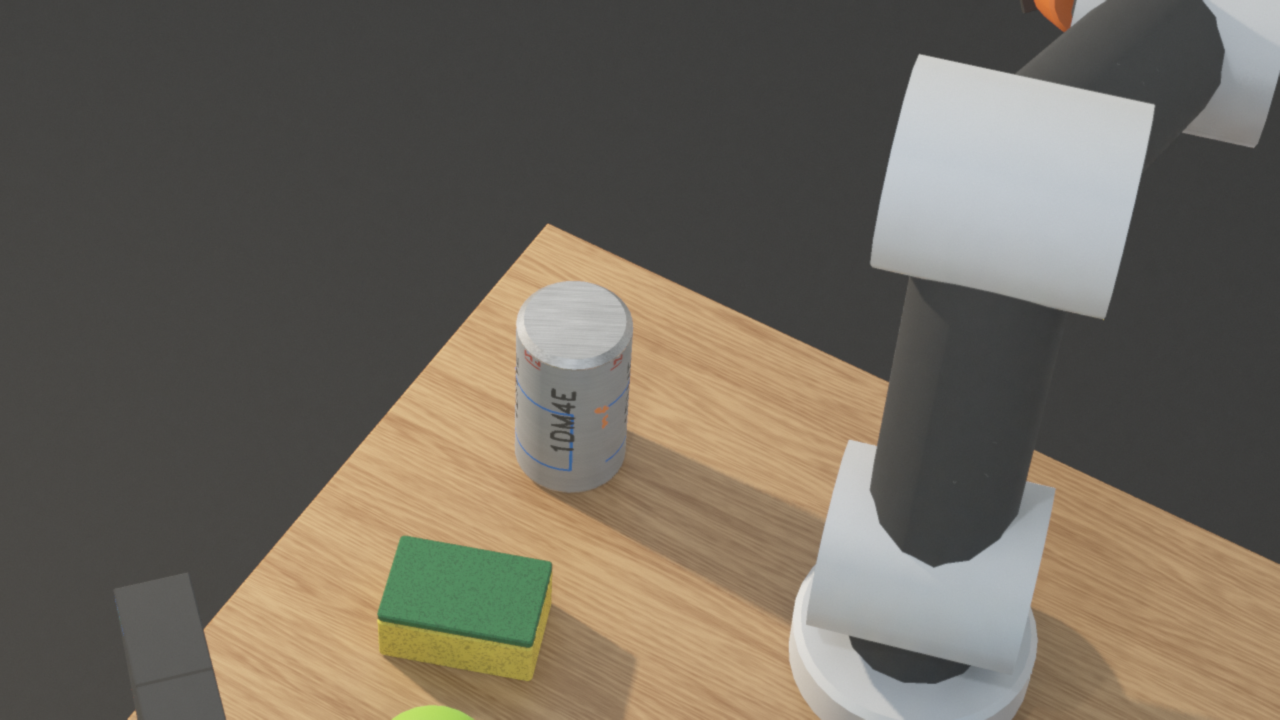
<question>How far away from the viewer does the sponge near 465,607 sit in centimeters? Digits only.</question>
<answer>150</answer>
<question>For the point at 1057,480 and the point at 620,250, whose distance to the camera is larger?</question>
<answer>point at 620,250</answer>
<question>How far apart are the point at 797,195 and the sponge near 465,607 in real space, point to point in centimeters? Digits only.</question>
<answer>140</answer>
